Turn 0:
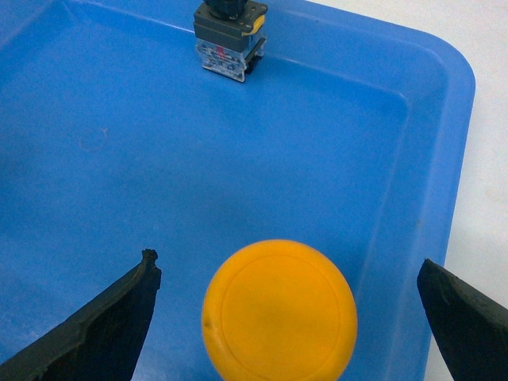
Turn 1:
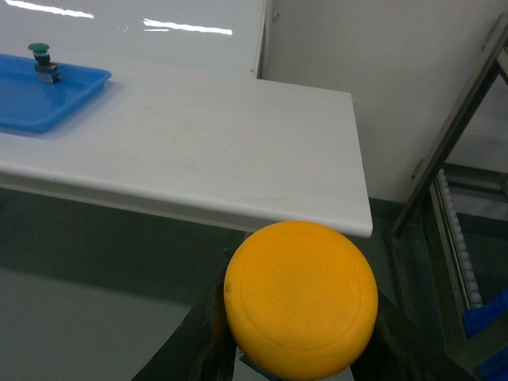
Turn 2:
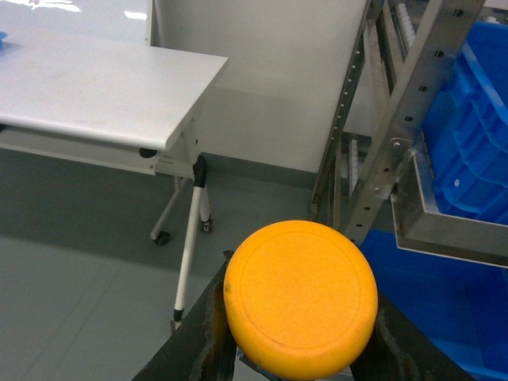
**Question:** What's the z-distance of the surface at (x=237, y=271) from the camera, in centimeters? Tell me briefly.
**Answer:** 7.5 centimetres, roughly.

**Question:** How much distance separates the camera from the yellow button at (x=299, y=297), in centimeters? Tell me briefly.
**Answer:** About 7.0 centimetres.

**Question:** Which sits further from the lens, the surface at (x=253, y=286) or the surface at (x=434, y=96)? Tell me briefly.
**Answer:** The surface at (x=434, y=96), by depth.

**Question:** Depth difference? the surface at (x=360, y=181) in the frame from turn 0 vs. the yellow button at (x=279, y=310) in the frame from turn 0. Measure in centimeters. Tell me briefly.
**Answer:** It's 9.8 centimetres farther away.

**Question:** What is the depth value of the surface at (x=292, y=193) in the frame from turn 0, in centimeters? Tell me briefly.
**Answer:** 17.1 centimetres.

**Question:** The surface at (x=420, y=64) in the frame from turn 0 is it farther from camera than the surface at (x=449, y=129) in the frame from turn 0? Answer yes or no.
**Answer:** Yes.

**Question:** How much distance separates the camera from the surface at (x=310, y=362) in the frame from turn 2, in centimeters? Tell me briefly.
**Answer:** The depth is 6.3 centimetres.

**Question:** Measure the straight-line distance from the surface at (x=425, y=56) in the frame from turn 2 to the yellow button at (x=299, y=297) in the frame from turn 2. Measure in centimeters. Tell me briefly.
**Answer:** roughly 47.2 centimetres

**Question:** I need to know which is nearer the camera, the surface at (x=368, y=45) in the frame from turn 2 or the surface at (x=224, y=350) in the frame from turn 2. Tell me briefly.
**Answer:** The surface at (x=224, y=350) in the frame from turn 2 is closer to the camera.

